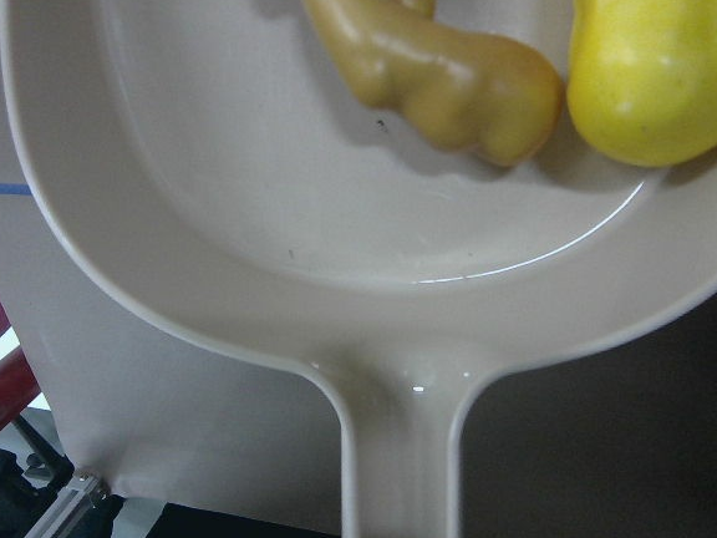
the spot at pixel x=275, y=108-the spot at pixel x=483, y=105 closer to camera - the spot at pixel x=483, y=105
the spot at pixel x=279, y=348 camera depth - 15.5 centimetres
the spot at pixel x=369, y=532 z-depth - 14.3 centimetres
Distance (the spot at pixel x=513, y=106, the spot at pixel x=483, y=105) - 0.8 centimetres
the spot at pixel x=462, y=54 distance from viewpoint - 15.1 centimetres
